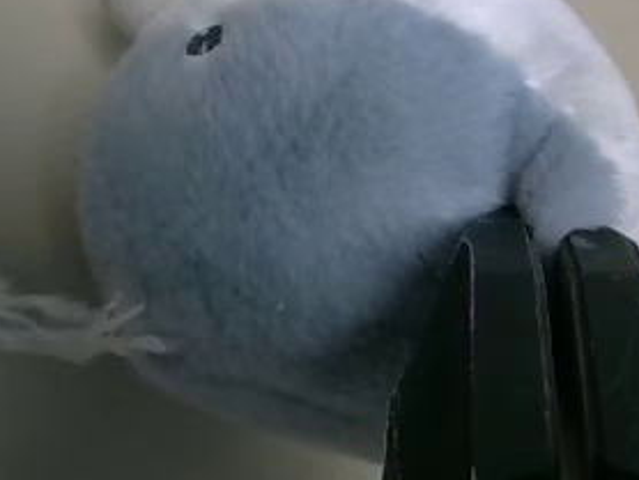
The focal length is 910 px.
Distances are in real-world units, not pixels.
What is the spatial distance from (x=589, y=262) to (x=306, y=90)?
0.138ft

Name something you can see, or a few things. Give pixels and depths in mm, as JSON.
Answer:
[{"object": "fluffy grey-white pompom", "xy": [332, 182], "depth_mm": 117}]

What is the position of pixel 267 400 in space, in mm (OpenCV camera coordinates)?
(-6, 22, 126)

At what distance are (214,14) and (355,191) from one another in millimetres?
30

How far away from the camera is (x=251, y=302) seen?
4.73 inches

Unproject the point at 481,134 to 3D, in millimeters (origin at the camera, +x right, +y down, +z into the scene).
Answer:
(21, -14, 116)

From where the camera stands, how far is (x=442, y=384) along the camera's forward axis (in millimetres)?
89

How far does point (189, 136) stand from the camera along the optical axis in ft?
0.395

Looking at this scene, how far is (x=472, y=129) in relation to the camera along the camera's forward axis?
116 mm

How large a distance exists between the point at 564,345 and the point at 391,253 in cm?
2.8

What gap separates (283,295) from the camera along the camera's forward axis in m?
0.119

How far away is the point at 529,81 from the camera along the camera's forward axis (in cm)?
11.6

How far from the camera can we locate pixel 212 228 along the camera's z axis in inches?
4.75

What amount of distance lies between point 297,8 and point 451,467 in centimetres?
6.3

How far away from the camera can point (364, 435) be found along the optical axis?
0.418 feet
